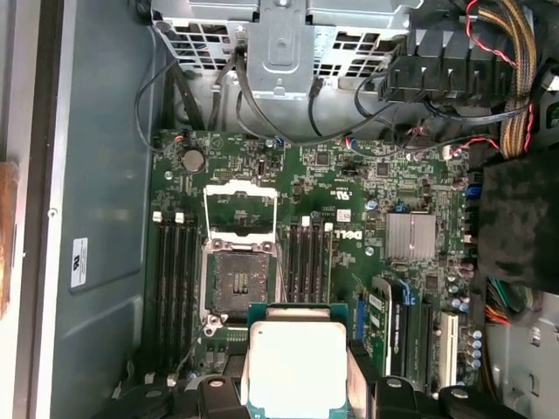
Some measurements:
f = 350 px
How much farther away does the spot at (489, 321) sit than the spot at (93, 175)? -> ~7.6 cm
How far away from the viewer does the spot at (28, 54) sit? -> ~35.0 cm
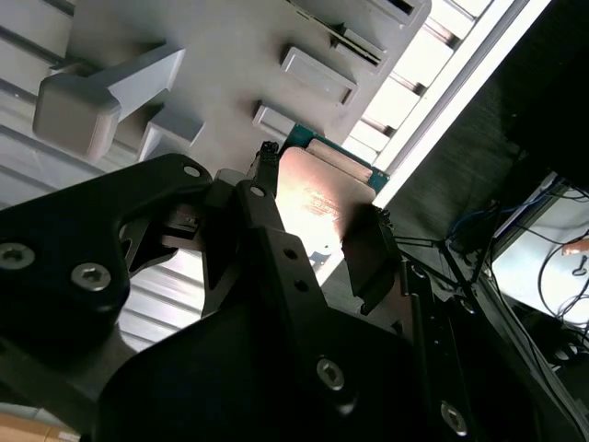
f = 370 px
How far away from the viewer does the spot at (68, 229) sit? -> ~7.0 cm
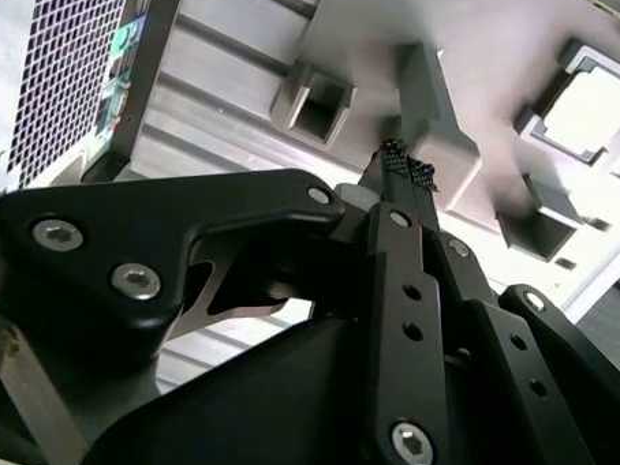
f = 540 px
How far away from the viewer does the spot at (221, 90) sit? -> ~35.2 cm
